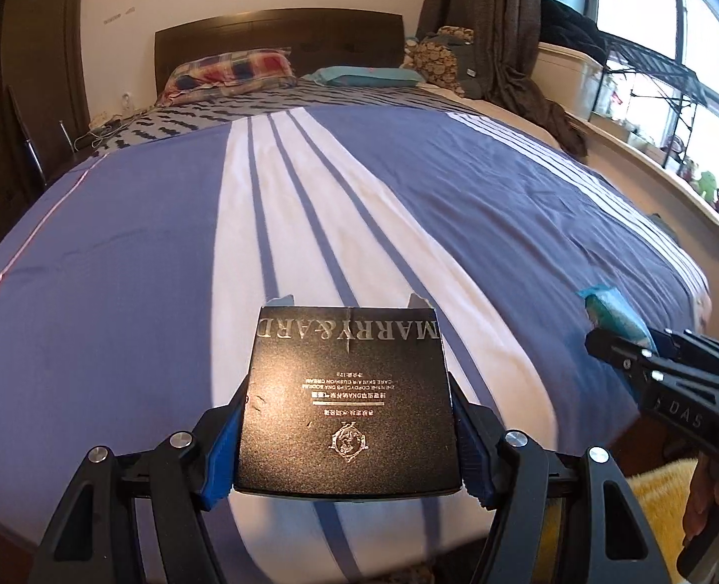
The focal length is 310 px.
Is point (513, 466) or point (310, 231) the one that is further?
point (310, 231)

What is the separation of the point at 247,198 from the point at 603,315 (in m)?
0.357

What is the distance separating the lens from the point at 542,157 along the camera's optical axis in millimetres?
610

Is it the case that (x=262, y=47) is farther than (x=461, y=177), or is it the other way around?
(x=262, y=47)

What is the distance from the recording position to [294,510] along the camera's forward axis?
0.120 m

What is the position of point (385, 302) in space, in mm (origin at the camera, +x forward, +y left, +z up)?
(215, -18, -7)

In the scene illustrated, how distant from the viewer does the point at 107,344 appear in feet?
0.562

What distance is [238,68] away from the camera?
3.455 ft

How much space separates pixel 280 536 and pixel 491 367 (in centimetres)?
15.6

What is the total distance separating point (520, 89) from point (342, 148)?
1164 mm

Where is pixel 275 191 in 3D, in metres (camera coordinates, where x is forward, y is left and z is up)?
(0.344, 0.099, 0.121)

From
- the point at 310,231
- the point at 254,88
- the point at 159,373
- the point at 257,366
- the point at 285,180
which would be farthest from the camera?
the point at 254,88

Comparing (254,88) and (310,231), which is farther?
(254,88)

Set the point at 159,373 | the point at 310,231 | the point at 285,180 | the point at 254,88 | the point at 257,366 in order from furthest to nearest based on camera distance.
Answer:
the point at 254,88, the point at 285,180, the point at 310,231, the point at 159,373, the point at 257,366

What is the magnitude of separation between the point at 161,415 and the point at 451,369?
0.579 feet

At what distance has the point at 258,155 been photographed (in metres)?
0.448

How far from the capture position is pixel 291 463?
75mm

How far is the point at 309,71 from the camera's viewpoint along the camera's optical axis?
1.404 meters

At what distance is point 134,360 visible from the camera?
0.165 m

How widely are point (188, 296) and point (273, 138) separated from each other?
0.427m

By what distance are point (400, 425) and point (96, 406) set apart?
0.195 metres

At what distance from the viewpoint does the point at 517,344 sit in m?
0.189

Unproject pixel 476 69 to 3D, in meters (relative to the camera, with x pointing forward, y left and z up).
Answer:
(1.189, -0.609, 1.148)
